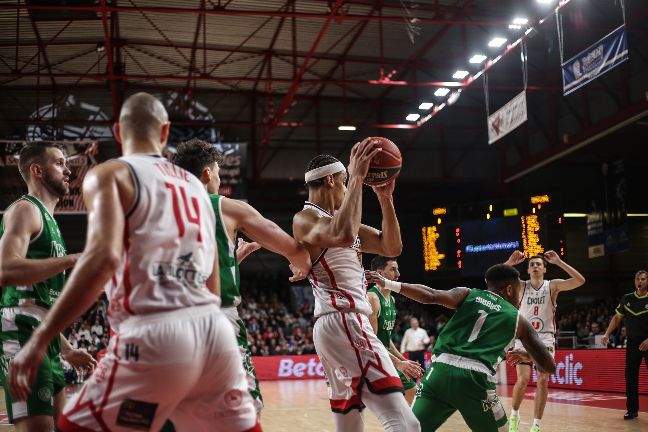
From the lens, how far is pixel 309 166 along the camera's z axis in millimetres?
4383

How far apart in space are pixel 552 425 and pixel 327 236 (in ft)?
20.1

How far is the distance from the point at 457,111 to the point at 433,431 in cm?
2013

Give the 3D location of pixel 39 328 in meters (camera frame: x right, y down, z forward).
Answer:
(-1.01, 0.40, 2.16)

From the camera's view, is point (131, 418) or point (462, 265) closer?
point (131, 418)

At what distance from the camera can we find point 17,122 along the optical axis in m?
18.0

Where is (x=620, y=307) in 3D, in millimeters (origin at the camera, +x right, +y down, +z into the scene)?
(4981, 1534, 10211)

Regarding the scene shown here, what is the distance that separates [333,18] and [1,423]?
960cm

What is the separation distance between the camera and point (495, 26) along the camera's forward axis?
15164 mm

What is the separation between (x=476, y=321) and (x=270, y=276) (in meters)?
25.9

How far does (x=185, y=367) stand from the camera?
221 cm

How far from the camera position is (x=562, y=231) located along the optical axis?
57.7 feet

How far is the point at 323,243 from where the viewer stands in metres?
3.72

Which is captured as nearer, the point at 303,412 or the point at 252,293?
the point at 303,412

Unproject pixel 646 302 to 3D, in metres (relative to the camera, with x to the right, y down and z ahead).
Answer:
(5.04, 1.35, 9.51)

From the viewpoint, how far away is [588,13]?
15844mm

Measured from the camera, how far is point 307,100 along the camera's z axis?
71.4ft

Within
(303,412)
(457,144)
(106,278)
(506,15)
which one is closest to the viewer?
(106,278)

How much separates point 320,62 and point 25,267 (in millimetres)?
16330

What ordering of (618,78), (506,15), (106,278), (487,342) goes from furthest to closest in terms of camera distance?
(618,78) > (506,15) > (487,342) > (106,278)

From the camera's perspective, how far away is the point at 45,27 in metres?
16.0

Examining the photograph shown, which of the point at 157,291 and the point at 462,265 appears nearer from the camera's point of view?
the point at 157,291

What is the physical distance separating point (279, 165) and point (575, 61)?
41.7 ft
